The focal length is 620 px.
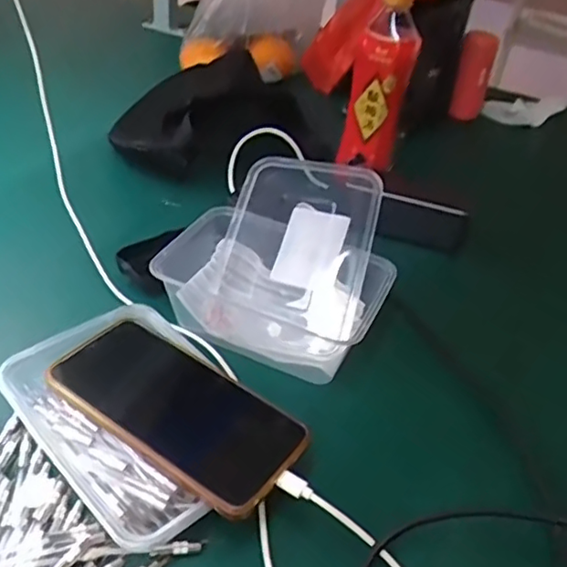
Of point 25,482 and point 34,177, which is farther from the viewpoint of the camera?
point 34,177

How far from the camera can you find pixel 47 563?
13.42 inches

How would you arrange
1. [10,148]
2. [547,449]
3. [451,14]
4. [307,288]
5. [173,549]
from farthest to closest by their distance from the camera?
[451,14], [10,148], [547,449], [307,288], [173,549]

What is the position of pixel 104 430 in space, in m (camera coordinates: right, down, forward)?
(-0.111, 0.091, 0.389)

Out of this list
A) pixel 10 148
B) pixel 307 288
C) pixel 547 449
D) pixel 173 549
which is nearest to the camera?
pixel 173 549

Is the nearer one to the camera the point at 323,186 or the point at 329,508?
the point at 329,508

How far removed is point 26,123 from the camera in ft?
2.424

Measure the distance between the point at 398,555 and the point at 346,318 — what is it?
0.208m

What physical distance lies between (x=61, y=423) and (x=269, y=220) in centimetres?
24.6

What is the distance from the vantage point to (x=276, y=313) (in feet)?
1.720

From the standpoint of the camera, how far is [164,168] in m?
0.699

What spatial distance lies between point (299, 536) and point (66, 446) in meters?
0.152

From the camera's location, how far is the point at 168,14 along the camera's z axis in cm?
116.5

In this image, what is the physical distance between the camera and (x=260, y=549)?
365 mm

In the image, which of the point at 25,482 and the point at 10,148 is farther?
the point at 10,148

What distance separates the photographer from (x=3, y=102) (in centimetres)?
80.0

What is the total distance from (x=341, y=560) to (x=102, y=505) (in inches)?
5.50

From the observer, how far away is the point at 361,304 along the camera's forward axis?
52.5 cm

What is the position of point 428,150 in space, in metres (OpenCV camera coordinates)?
(0.252, -0.231, 1.076)

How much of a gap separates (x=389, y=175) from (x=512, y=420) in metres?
0.297

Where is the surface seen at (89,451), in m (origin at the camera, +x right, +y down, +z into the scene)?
(-0.117, 0.102, 0.381)

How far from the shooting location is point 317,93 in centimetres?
100.4

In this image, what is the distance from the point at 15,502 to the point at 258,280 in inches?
10.00
